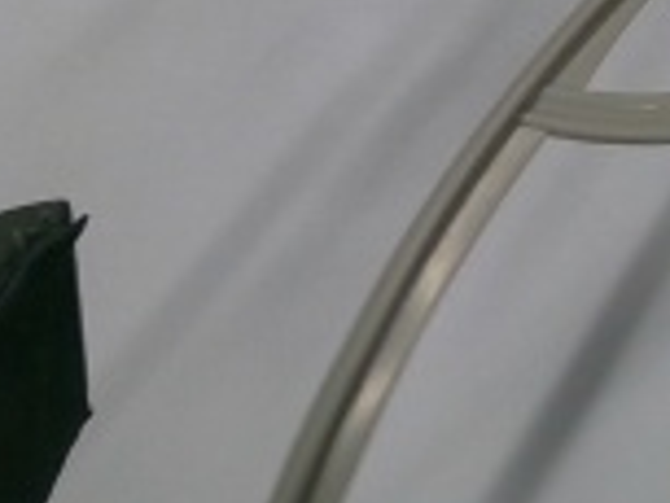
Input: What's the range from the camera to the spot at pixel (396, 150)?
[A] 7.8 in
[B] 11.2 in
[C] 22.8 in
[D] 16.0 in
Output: B
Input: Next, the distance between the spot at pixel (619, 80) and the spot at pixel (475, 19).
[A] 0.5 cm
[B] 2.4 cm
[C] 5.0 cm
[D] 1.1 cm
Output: C
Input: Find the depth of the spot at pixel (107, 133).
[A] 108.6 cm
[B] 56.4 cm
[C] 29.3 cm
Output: C
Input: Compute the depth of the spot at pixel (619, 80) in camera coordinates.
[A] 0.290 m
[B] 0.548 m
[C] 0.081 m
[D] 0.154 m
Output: A
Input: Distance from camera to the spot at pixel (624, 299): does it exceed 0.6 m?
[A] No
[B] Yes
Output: A
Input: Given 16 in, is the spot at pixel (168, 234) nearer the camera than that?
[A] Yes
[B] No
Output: A
